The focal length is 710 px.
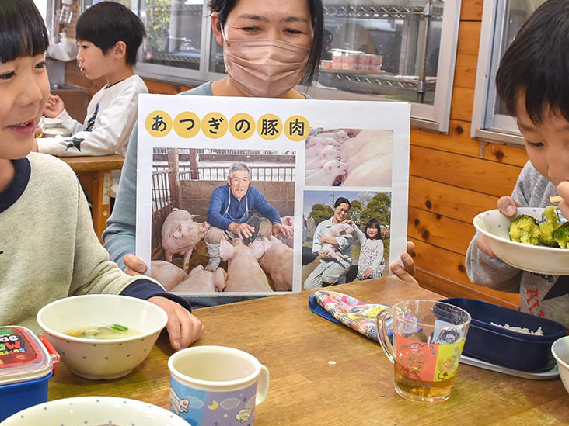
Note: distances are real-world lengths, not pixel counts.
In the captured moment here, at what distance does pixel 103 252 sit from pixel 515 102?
760mm

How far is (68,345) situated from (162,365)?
16 centimetres

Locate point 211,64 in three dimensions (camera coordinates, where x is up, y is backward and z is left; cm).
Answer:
(112, -529, 55)

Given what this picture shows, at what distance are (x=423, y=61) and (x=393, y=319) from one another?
2.70 metres

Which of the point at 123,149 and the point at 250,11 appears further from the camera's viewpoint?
the point at 123,149

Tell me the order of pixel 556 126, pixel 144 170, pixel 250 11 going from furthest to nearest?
1. pixel 250 11
2. pixel 144 170
3. pixel 556 126

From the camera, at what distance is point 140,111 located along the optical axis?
51.8 inches

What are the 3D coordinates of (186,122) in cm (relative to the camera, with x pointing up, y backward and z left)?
(17, -134, 19)

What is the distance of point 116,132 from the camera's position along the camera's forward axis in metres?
3.13

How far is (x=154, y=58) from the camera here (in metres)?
6.19

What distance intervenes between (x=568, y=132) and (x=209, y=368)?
0.65 meters

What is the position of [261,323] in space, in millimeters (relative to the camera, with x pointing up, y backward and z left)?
(-183, -1199, 39)

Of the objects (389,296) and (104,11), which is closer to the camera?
(389,296)

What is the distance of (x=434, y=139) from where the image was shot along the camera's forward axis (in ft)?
11.6

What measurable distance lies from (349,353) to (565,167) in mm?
437

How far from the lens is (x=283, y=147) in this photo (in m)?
1.39

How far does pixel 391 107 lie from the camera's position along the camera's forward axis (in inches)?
57.3

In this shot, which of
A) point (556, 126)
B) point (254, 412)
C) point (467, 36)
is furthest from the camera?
point (467, 36)

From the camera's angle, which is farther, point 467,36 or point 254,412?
point 467,36

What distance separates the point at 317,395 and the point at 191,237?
0.49 meters

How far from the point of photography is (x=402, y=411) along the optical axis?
3.08ft

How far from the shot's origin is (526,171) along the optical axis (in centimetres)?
149

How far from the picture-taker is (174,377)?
82 centimetres
